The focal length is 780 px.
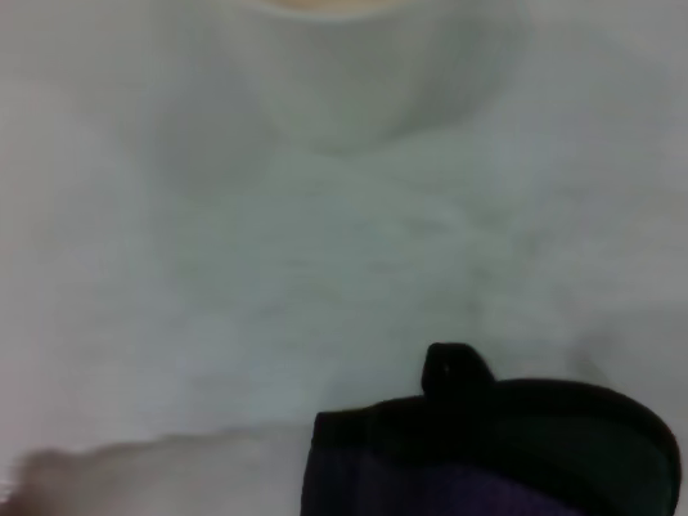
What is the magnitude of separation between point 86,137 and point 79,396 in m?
0.075

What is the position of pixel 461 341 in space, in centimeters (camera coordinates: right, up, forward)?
(3.3, -2.4, 22.0)

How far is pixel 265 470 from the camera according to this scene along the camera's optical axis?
214mm

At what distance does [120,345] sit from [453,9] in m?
0.140

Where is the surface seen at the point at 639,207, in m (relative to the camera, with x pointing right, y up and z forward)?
(0.086, 0.015, 0.227)

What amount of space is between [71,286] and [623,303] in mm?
156

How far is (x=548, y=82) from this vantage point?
23.5 centimetres

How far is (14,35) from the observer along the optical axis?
0.235 meters

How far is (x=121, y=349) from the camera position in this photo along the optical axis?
0.219 metres

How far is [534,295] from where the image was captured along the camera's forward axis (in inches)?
8.75

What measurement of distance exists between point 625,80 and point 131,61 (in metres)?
0.148

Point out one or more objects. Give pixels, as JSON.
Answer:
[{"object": "rag", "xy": [485, 484]}]

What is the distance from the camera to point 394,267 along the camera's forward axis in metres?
0.226

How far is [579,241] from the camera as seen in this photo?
0.739 ft

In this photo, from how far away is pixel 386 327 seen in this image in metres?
0.222
